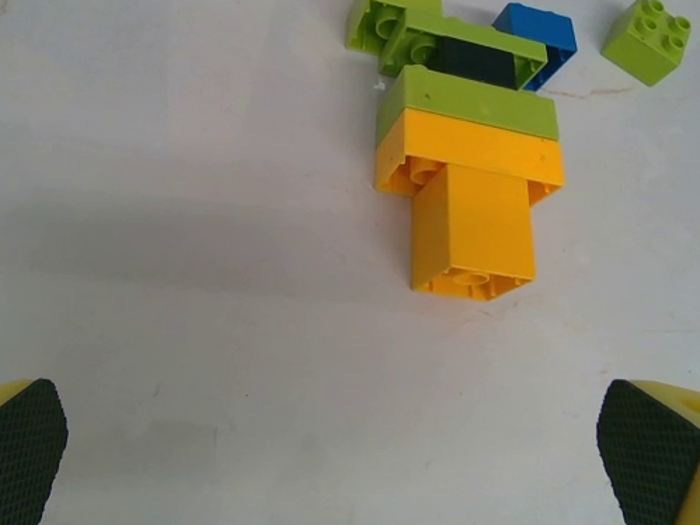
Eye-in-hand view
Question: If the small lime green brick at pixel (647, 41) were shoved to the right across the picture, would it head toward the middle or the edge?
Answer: the edge

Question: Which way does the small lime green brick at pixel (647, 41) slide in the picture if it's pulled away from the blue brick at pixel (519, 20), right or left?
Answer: right

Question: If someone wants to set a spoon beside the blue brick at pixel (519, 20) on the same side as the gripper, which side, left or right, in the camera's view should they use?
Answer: left

